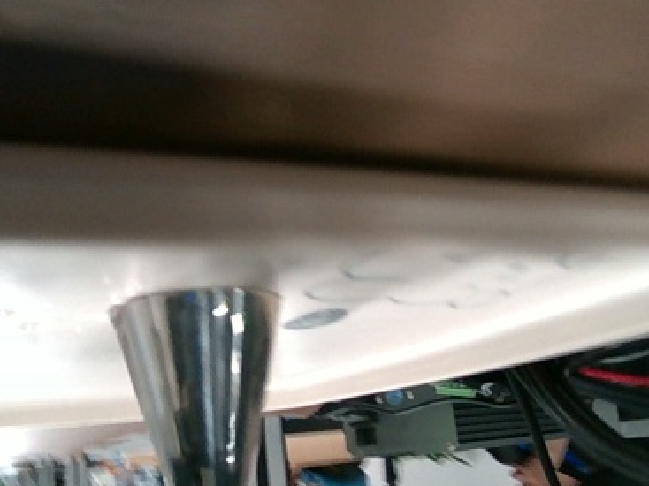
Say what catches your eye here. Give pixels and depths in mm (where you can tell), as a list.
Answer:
- tray [230,264]
- jigger [204,414]: 139 mm

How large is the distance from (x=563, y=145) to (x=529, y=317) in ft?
0.427

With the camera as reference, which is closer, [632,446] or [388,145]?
[388,145]

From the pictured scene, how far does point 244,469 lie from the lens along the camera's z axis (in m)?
0.144

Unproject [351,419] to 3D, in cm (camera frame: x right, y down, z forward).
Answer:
(2.1, 14.0, 53.5)

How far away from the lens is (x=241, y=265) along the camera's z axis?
12.8 cm

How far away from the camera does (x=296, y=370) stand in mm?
308

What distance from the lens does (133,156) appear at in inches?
3.18

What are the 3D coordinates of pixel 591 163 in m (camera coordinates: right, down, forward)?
(0.040, -0.012, 0.107)

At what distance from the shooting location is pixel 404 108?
83 millimetres

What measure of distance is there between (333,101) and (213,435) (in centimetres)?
8.5

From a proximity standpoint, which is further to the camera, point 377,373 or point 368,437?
point 368,437

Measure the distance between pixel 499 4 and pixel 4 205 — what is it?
0.052 meters

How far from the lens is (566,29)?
7.1 centimetres

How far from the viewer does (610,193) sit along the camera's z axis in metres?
0.114

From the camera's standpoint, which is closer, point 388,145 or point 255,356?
point 388,145

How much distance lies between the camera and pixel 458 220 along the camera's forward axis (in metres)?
0.097
